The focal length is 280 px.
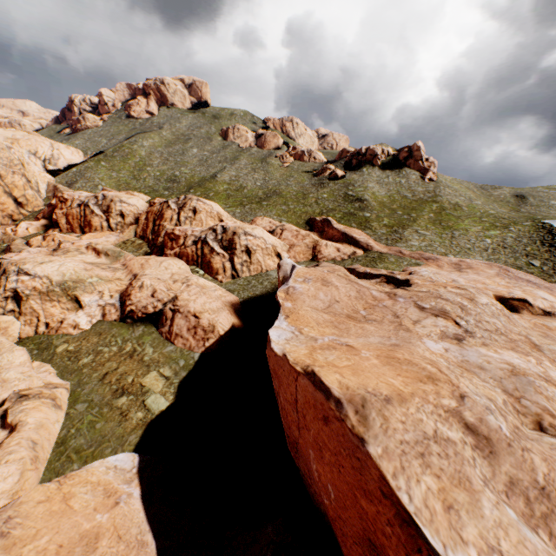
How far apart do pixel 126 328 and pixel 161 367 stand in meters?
7.61

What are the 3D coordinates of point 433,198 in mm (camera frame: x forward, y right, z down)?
(60969, 34009, -17433)

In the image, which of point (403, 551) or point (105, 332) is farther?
point (105, 332)

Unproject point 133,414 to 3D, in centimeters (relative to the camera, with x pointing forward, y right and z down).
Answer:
(2136, -1111, 1051)

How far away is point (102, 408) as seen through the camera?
2192cm

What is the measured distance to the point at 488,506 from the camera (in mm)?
8961

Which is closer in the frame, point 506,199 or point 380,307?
point 380,307

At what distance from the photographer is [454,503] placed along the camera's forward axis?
884 centimetres

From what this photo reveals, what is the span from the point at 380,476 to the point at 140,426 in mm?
18308

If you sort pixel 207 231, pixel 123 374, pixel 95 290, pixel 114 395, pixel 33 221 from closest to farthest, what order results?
pixel 114 395 < pixel 123 374 < pixel 95 290 < pixel 207 231 < pixel 33 221

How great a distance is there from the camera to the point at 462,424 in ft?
37.4

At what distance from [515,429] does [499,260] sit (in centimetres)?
3621

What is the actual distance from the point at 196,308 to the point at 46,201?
203 ft

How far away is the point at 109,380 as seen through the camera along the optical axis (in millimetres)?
24375

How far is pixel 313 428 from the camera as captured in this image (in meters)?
12.0

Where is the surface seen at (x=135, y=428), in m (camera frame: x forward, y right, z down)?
(20.38, -10.47, 11.05)

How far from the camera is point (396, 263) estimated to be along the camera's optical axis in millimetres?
38750

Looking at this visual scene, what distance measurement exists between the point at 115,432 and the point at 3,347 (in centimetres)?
1493

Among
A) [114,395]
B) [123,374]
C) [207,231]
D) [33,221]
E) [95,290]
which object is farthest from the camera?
[33,221]

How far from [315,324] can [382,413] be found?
30.5ft

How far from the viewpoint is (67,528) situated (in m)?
12.2

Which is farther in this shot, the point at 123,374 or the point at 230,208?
the point at 230,208

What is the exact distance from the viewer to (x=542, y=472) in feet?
34.6
